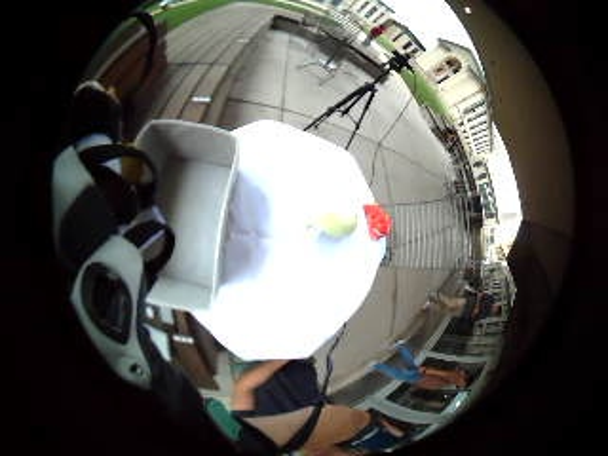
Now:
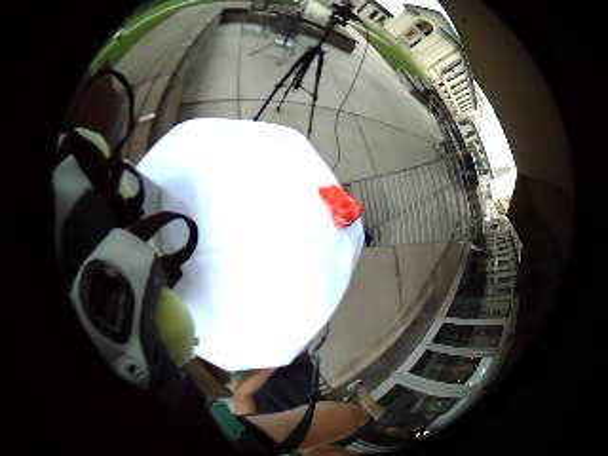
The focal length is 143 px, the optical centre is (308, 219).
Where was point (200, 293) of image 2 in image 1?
[260, 270]
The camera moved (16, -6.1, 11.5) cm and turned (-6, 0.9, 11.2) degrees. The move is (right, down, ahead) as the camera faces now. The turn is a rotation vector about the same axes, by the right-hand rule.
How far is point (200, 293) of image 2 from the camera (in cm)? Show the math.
Same point in image 1: (260, 270)
Lens distortion: too large to triangulate
Depth ≈ 28.4 cm
